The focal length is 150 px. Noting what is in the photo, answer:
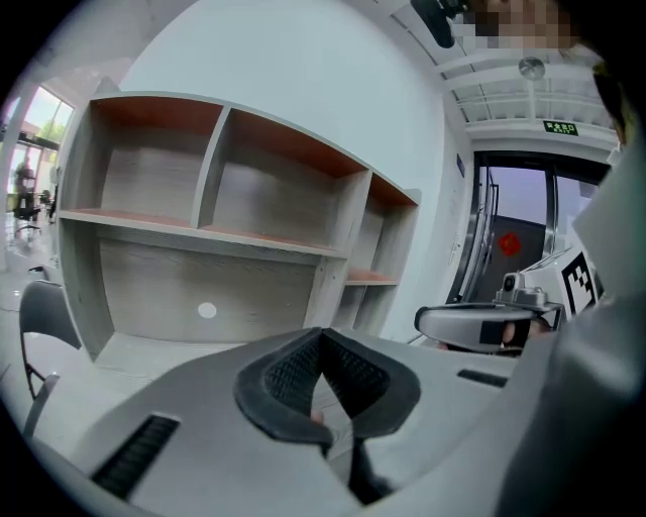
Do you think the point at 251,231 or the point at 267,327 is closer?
the point at 251,231

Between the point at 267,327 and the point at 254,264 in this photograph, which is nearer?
the point at 254,264

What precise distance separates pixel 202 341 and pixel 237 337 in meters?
0.107

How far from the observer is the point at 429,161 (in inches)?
25.57

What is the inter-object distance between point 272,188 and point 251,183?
0.163ft

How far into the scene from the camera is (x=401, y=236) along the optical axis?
0.494 meters

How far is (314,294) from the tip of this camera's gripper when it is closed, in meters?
0.351

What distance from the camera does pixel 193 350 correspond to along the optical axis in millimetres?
302

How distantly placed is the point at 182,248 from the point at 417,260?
1010mm

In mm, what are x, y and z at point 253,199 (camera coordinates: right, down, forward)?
(-157, -136, 334)

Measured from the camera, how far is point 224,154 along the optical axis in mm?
245

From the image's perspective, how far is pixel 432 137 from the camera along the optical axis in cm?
63.1

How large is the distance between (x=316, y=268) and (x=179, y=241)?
1.194 ft

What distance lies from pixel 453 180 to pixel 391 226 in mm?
1115

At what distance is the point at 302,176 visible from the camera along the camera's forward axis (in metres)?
0.371

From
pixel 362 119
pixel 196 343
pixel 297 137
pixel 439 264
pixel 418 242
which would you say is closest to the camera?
pixel 297 137

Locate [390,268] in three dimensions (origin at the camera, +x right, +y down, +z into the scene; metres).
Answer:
(0.253, 0.042, 0.520)

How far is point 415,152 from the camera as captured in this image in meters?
0.576

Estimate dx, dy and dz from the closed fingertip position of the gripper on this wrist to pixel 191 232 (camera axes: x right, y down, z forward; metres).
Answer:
(-0.199, -0.089, 0.075)

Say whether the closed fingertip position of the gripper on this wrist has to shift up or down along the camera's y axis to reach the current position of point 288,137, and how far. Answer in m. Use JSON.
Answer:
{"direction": "up", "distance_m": 0.285}

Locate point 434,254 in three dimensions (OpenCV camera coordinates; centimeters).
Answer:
(86.2, -1.1, 99.0)

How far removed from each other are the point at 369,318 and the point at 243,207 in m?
0.575

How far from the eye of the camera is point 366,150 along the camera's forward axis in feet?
1.464

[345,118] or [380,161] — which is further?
[380,161]

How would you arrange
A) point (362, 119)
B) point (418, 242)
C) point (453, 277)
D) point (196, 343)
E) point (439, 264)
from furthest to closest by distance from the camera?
point (453, 277) → point (439, 264) → point (418, 242) → point (362, 119) → point (196, 343)

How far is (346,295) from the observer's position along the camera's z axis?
560mm

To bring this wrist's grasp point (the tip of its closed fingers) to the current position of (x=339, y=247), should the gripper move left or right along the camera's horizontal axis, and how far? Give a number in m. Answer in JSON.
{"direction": "right", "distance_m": 0.041}
